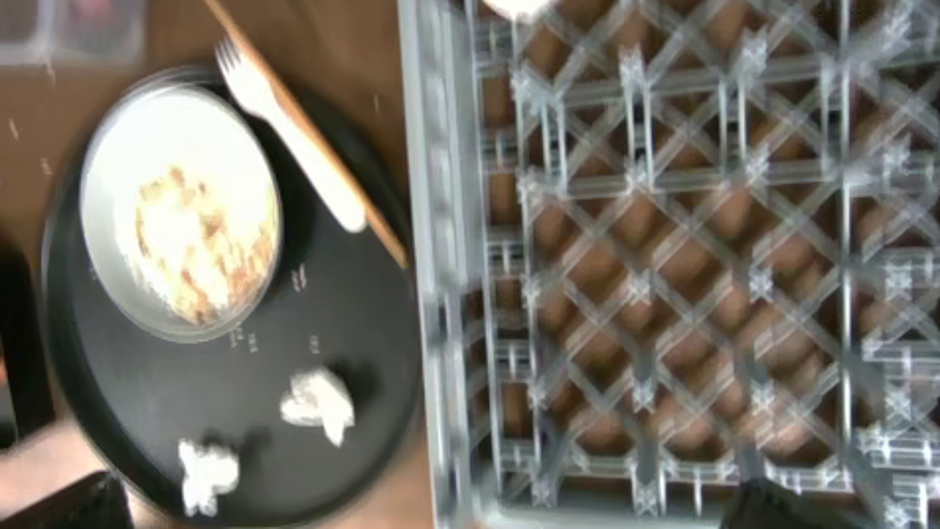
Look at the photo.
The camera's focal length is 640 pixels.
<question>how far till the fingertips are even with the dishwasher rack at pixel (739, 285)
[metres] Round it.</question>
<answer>~0.26 m</answer>
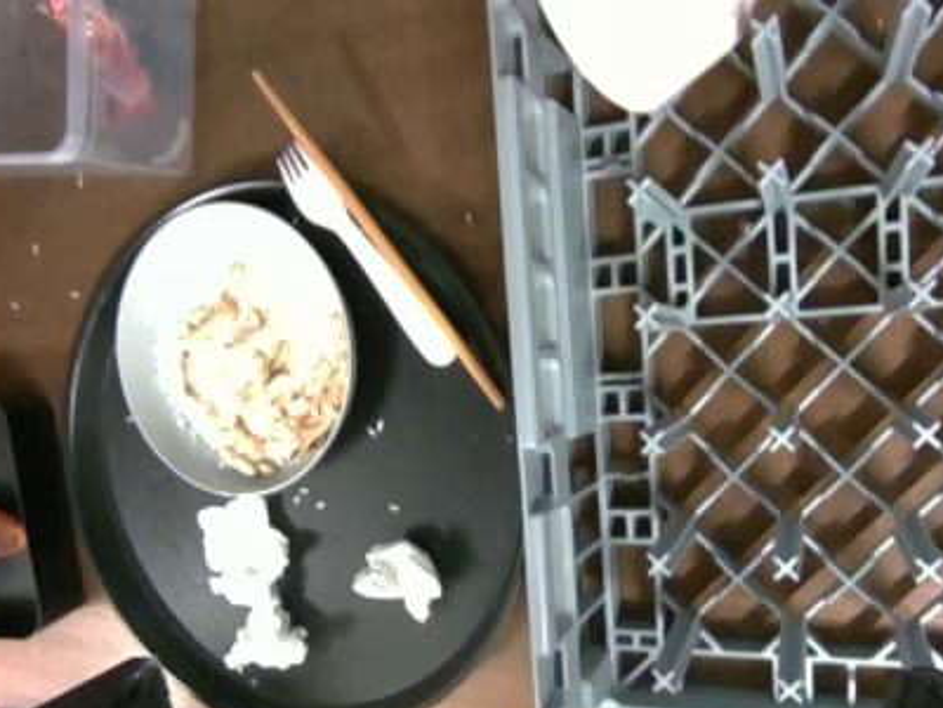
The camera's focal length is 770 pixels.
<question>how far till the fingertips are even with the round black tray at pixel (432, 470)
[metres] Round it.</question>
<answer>~0.34 m</answer>
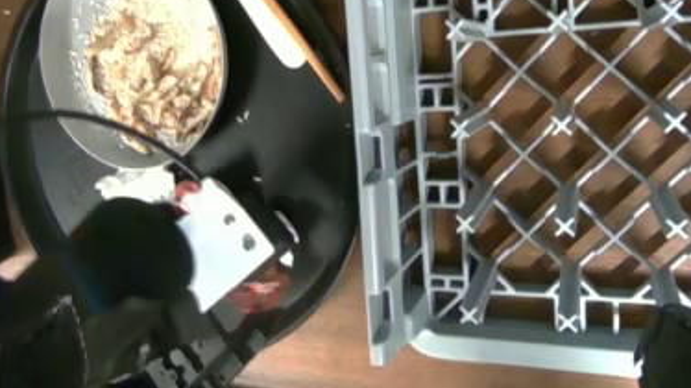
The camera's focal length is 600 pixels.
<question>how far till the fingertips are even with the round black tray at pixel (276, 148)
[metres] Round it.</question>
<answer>~0.34 m</answer>
